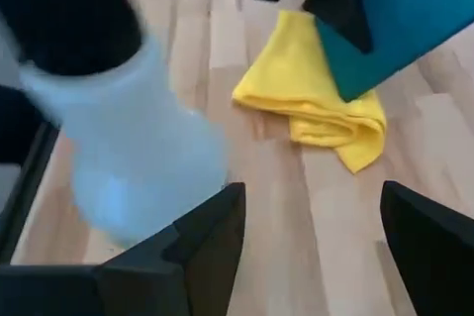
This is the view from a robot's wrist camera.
### From the wrist camera's view, if the gripper slides left, is it moving away from or toward the bottle at x=150, y=156?
toward

### Using clock directions with 12 straight ahead, is the bottle at x=150, y=156 nearer 9 o'clock or 3 o'clock for someone behind the camera facing the same way?
9 o'clock

